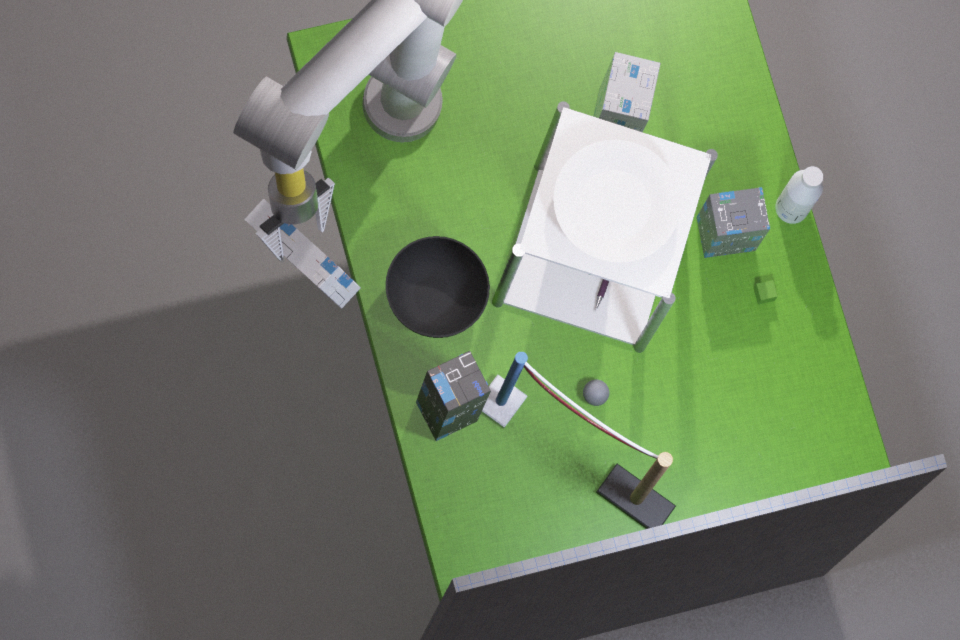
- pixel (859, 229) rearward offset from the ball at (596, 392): 0.8 m
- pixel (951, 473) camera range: 5.5 m
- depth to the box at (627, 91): 4.8 m
